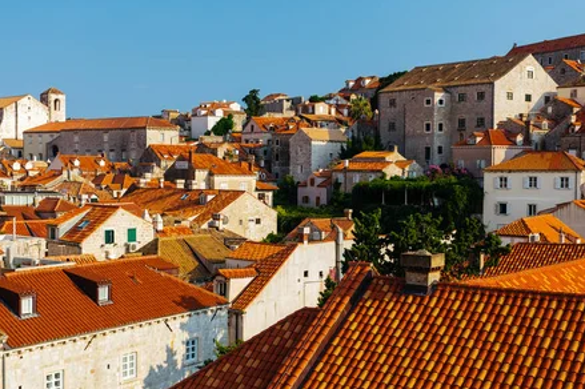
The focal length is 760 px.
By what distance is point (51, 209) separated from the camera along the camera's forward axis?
176 feet

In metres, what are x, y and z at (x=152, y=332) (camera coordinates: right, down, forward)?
(-4.77, 4.70, 26.00)

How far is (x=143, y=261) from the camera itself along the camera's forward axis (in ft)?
101

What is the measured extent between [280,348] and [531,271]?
5972 mm

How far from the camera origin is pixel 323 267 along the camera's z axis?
108 feet

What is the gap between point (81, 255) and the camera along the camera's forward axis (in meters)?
36.3

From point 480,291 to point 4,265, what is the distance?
2556 cm

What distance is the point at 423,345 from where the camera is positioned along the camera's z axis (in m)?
11.8

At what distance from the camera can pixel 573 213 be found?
47.6m

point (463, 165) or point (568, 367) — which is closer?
point (568, 367)

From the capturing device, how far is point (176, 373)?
88.1 feet

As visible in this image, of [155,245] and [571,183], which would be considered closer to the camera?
[155,245]

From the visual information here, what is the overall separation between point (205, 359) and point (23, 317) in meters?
6.94

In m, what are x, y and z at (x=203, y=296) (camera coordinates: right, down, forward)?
(-3.33, 3.81, 28.49)

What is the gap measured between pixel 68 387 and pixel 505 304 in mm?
15843

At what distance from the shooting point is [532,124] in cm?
7403

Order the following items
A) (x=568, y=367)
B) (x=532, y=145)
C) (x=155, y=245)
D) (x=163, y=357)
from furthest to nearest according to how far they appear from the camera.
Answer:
(x=532, y=145) > (x=155, y=245) > (x=163, y=357) > (x=568, y=367)

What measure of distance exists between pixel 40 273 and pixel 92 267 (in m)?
2.06

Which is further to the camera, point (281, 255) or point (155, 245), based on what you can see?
point (155, 245)

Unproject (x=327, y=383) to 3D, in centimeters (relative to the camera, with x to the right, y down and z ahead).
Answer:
(54, 291, 1178)

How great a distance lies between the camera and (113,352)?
974 inches

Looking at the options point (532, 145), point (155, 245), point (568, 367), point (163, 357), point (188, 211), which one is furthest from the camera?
point (532, 145)

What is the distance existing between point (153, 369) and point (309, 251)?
8799 millimetres
